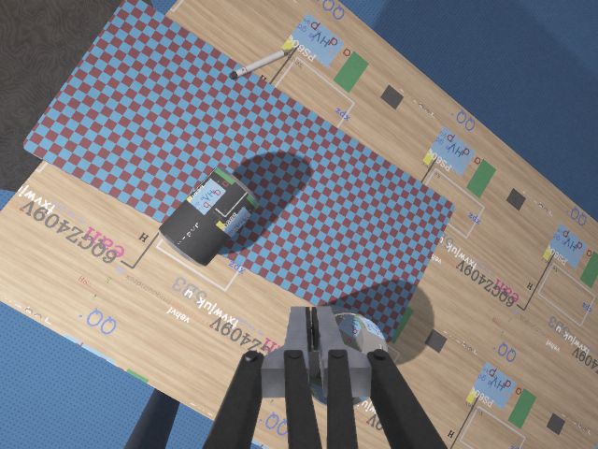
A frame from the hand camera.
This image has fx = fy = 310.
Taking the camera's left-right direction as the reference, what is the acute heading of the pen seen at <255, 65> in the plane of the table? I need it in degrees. 30
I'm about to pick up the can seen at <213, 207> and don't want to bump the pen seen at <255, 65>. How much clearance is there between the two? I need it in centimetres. 13.6
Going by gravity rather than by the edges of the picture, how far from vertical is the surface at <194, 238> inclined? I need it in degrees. 80
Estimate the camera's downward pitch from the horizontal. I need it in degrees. 78
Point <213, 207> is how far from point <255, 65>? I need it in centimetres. 22.4
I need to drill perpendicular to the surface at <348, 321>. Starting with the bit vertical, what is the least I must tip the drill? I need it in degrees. 0
